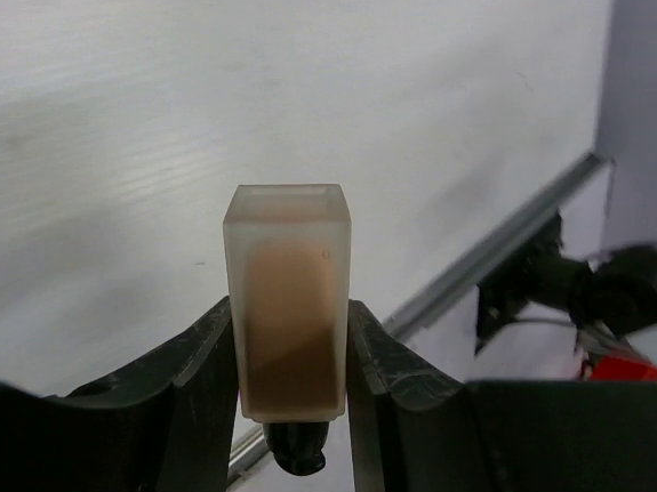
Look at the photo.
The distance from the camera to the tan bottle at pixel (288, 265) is 11 centimeters.
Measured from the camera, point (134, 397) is 7 centimeters away.
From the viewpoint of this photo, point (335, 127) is 29 centimeters away.
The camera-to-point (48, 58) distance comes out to 17 centimeters.
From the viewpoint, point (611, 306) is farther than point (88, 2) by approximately 26 centimeters.
